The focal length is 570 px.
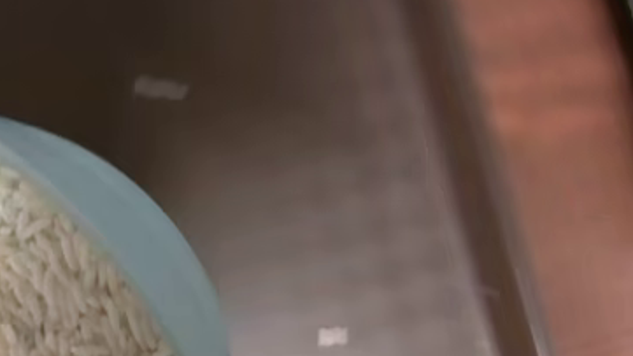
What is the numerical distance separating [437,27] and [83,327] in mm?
170

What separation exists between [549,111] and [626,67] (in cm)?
3.5

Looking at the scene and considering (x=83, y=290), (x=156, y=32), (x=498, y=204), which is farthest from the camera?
(x=498, y=204)

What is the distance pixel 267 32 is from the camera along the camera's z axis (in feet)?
0.694

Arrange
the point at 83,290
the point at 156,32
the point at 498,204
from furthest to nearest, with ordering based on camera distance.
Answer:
the point at 498,204 > the point at 156,32 > the point at 83,290

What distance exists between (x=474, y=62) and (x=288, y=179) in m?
0.083

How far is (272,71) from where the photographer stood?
0.212 meters

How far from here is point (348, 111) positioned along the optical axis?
0.216m

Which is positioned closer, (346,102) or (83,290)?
(83,290)

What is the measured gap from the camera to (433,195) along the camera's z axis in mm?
222

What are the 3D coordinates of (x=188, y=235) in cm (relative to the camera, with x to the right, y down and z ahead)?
(-4.7, 2.1, 20.4)

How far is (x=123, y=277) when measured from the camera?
107 millimetres

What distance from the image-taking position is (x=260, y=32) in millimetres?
211

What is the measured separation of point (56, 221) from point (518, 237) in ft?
0.580

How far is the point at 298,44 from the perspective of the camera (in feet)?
0.701

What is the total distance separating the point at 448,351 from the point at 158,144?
13.2 cm

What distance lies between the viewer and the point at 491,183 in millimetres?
227

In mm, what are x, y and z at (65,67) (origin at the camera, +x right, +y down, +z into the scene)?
(-91, -41, 197)

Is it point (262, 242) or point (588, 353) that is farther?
point (588, 353)

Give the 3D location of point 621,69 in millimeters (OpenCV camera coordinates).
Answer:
(114, -41, 238)

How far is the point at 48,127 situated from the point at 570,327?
0.210 metres

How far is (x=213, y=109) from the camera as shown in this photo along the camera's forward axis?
207 millimetres

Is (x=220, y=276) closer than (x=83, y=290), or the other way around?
(x=83, y=290)
